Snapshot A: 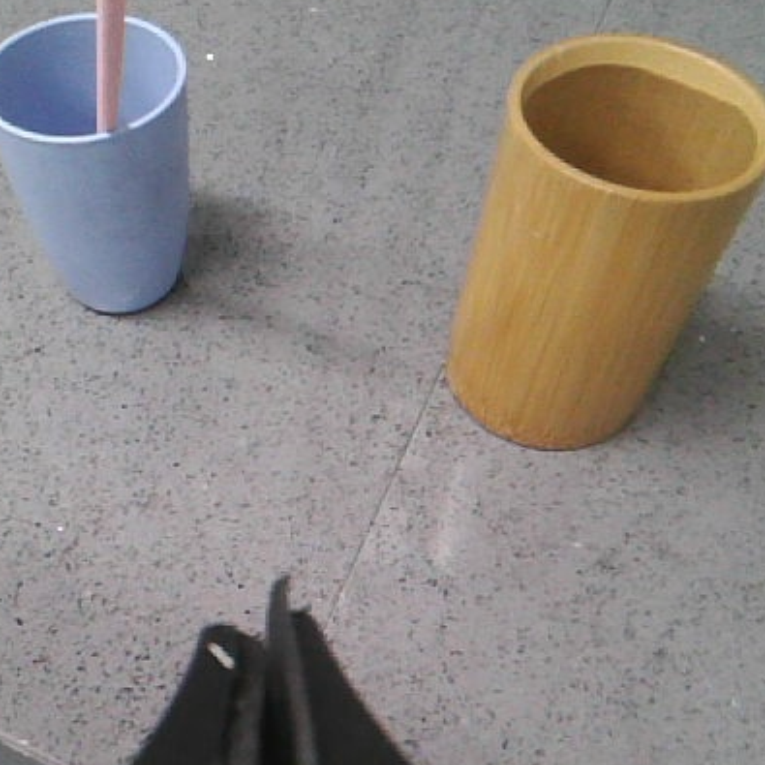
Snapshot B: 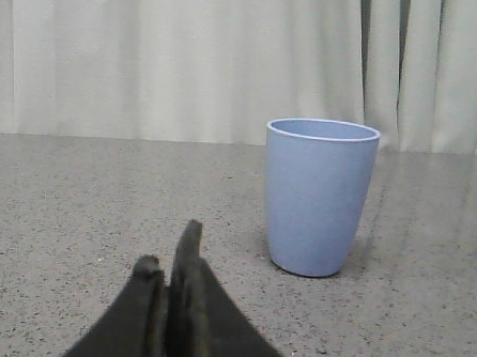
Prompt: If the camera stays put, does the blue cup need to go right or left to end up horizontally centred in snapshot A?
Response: Right

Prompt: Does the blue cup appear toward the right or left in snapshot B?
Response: Right

